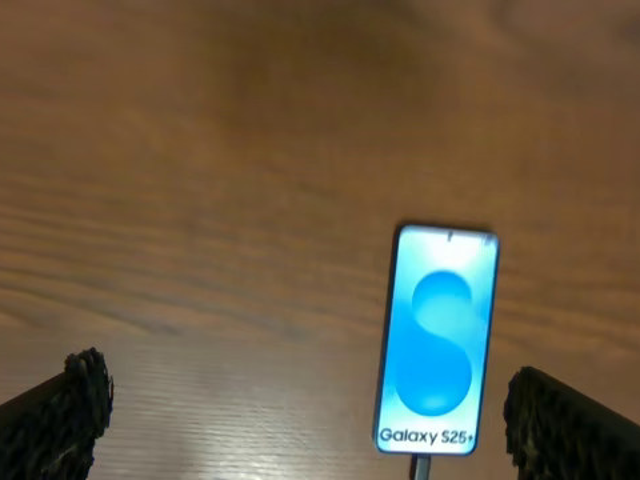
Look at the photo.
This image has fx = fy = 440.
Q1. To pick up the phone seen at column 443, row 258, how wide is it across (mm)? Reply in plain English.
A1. The phone seen at column 443, row 258 is roughly 74 mm across.

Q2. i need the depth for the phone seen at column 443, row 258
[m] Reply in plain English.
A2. From the viewpoint of this photo, the phone seen at column 443, row 258 is 0.299 m away.

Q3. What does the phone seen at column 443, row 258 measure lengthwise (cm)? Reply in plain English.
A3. Physically, the phone seen at column 443, row 258 is about 15.8 cm in length.

